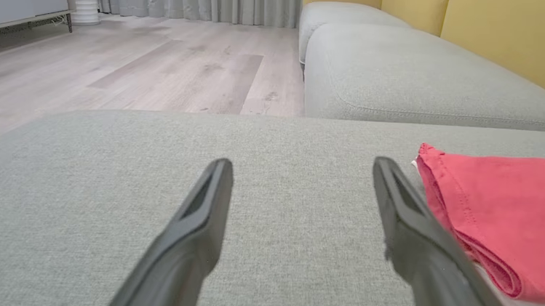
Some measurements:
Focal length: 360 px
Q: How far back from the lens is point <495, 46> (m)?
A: 1.099 meters.
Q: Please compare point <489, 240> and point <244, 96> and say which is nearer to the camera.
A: Point <489, 240>.
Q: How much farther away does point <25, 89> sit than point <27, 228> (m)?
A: 1.322 meters.
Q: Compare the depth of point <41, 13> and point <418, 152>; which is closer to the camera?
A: Point <418, 152>.
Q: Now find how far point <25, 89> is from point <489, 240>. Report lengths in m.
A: 1.854 meters.
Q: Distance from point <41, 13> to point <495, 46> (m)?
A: 2.630 meters.
